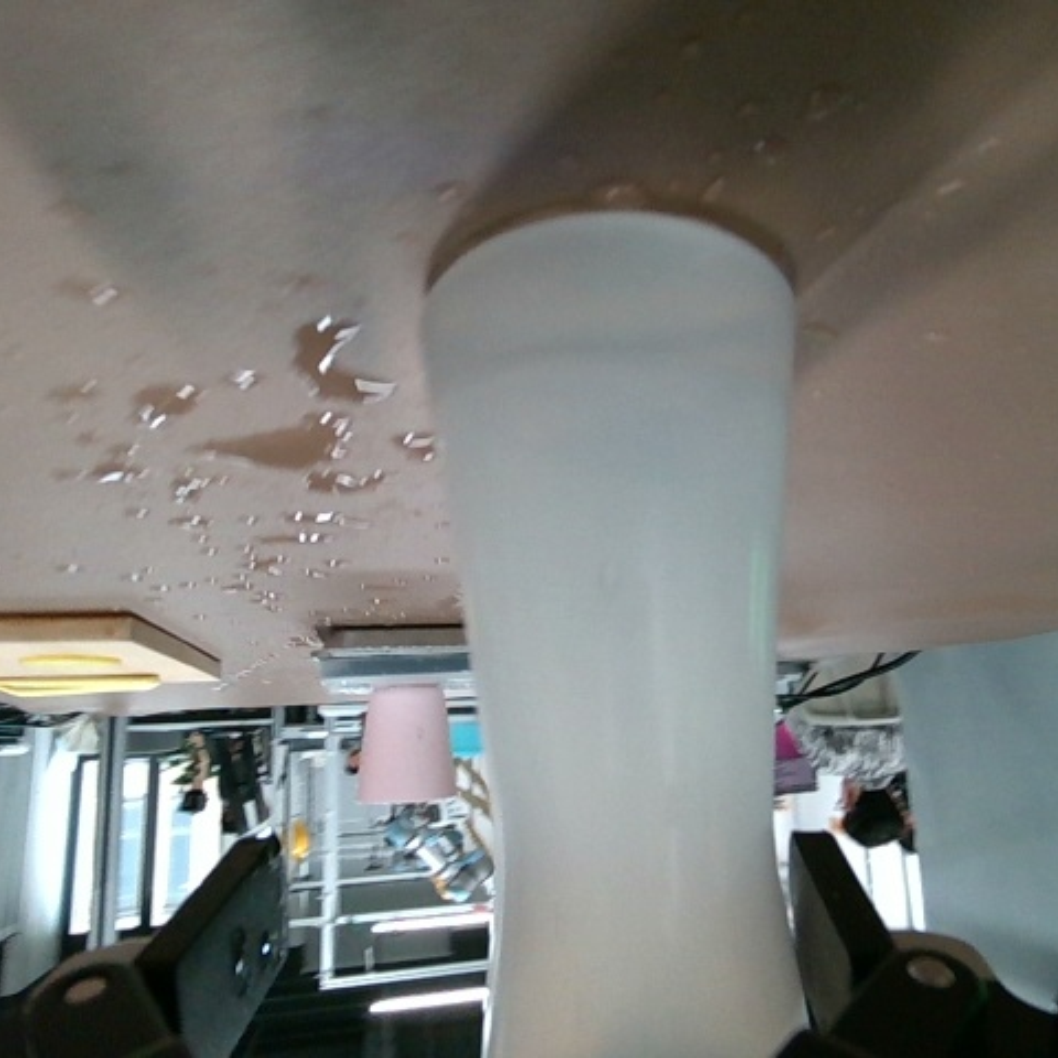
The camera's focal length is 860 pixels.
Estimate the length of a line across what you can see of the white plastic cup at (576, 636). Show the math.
Physical size ≈ 5.4 cm
Endpoints: (470, 638), (774, 633)
Size in the image = sqrt((774 - 470)^2 + (638 - 633)^2) = 304 px
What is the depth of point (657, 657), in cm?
13.6
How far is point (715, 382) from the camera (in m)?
0.140
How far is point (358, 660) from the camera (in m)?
0.586
